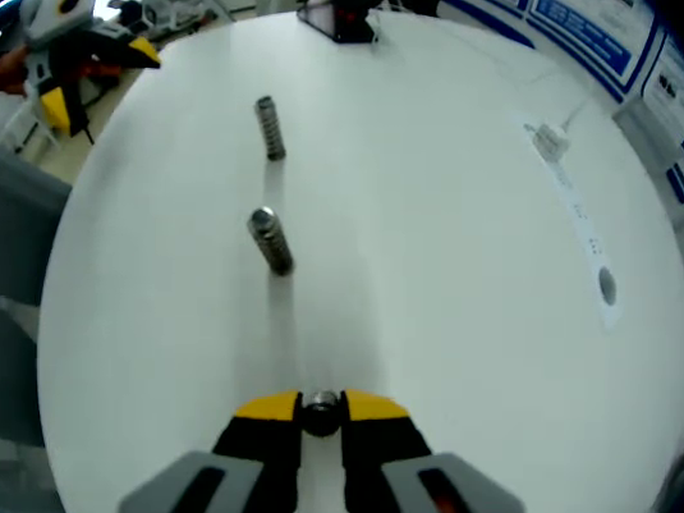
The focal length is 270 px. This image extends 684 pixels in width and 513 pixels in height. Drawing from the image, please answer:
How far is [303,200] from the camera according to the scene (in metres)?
0.191

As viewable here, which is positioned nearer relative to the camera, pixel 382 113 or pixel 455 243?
pixel 455 243

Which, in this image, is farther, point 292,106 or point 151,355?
point 292,106

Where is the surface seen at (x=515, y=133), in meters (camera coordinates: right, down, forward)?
(0.210, -0.147, 0.247)

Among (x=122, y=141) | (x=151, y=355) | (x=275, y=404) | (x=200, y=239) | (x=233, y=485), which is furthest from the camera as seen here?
(x=122, y=141)

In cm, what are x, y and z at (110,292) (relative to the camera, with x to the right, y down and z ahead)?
(-18.4, 2.7, 15.4)

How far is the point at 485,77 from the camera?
30.6 cm

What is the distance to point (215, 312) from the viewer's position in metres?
0.155

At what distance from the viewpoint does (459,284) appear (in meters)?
0.169

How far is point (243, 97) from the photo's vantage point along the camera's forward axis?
0.250 m

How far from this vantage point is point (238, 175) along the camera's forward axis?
0.200 metres

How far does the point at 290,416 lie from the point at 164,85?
1.501 feet

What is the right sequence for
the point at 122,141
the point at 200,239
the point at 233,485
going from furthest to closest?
the point at 122,141 > the point at 200,239 > the point at 233,485

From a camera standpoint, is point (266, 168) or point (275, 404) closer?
point (275, 404)

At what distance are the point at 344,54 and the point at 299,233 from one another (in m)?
0.298

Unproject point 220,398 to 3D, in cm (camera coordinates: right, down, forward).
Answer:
(-7.2, 8.5, 13.3)

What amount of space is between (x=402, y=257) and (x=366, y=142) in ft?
0.361

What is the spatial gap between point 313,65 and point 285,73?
39 millimetres

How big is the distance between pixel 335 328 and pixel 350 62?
1.080ft

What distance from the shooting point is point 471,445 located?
12.5 cm

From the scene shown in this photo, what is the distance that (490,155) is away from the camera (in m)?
0.224

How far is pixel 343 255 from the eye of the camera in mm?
174

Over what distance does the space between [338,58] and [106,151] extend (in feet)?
1.083
